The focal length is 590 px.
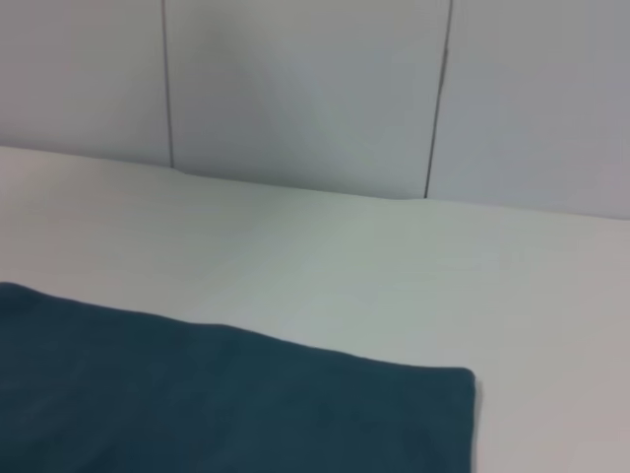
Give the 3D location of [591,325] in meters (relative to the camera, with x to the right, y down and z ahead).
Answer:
(0.245, 0.079, 0.546)

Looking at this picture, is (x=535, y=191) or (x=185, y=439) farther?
(x=535, y=191)

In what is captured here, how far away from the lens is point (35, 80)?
0.929 m

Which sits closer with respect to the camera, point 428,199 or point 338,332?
point 338,332

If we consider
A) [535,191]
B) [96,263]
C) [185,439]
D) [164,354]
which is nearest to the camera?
[185,439]

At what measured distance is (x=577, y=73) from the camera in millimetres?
720

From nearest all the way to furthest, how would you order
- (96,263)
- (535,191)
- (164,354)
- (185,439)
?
(185,439), (164,354), (96,263), (535,191)

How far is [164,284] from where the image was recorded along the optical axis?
0.584 metres

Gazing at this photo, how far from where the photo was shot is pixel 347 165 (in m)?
0.836

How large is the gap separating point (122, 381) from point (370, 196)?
484mm

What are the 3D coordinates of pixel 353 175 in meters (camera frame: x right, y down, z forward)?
(0.046, -0.088, 0.840)

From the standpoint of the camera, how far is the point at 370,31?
760 millimetres

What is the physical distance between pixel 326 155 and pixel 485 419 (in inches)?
19.52

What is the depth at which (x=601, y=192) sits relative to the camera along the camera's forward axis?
2.509 feet

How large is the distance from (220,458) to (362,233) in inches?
15.36

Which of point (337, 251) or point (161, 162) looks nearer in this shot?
point (337, 251)

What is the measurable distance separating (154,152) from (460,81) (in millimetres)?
465

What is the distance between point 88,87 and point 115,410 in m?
0.637

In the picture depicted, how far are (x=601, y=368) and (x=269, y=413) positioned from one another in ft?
0.891

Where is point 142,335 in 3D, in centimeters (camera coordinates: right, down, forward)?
(-14.9, 8.1, 49.9)

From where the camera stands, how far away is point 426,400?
43.3cm

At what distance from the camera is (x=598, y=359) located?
0.496 m

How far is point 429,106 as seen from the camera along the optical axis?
77.6 cm
